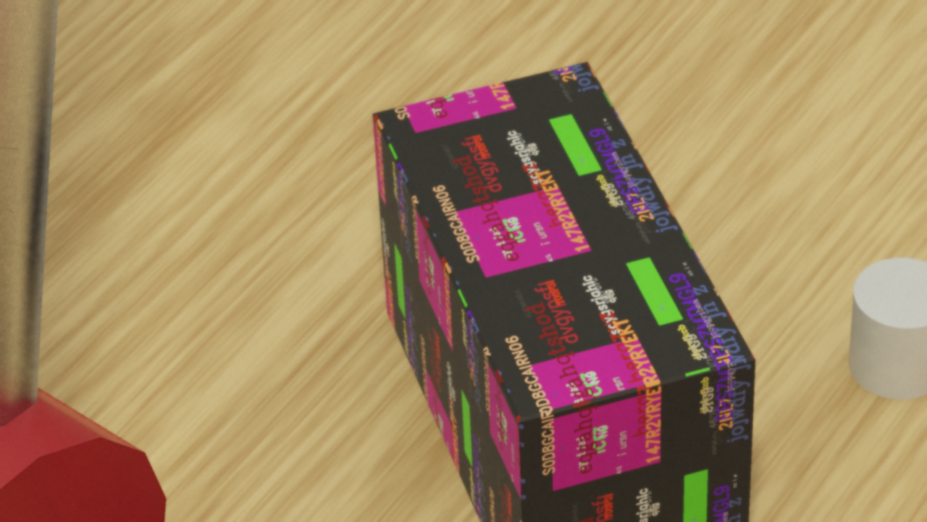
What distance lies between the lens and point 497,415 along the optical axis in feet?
2.540

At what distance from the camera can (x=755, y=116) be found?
0.947 meters

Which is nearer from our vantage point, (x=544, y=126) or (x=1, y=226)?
(x=1, y=226)

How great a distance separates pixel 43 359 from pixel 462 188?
14.6 centimetres

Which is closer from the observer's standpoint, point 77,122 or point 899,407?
point 899,407

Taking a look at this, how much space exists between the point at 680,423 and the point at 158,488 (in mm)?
165

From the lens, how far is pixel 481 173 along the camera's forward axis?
817 millimetres

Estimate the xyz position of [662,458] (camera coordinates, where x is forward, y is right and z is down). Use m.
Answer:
(0.778, 0.050, 0.050)

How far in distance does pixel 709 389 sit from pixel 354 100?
23.0cm

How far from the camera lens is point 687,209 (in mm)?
918

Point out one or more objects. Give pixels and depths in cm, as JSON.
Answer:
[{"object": "box", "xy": [559, 310], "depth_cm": 77.8}]

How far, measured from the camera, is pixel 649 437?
0.771m

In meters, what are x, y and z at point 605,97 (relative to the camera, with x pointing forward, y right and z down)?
(0.837, 0.038, -0.044)

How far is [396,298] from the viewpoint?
2.852ft

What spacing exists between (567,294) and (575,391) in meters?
0.034

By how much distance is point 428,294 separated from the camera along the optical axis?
82.3 centimetres

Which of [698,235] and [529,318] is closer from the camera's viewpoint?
[529,318]

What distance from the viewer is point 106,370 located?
0.878 m
